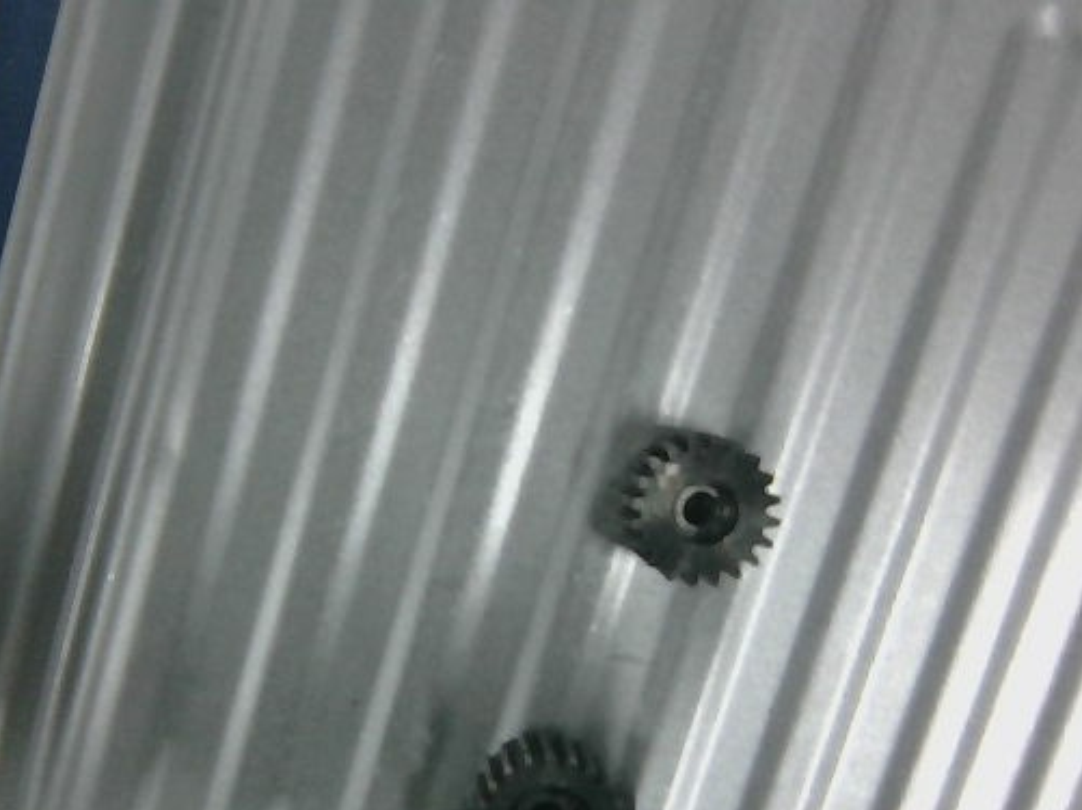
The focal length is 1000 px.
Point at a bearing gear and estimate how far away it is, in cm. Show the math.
Location: (694, 495)
Edges: (623, 486), (768, 530)
Apparent span = sqrt((768 - 623)^2 + (530 - 486)^2) = 152 px
Real span: about 2.1 cm
Distance = focal length * real span / apparent span = 1000 * 2.1 / 152 = 13.8 cm
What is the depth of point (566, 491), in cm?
14.9
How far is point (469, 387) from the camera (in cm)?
14.7
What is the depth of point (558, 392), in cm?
14.7
